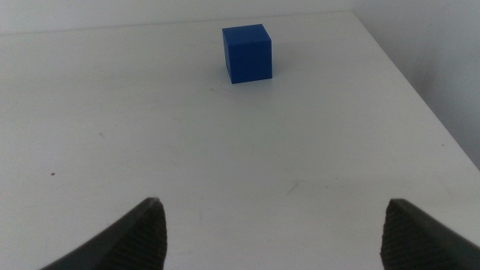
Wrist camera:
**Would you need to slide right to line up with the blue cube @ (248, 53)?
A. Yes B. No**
B

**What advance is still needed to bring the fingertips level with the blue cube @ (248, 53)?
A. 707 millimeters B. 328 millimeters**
B

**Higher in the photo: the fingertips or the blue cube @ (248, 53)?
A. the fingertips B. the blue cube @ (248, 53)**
B

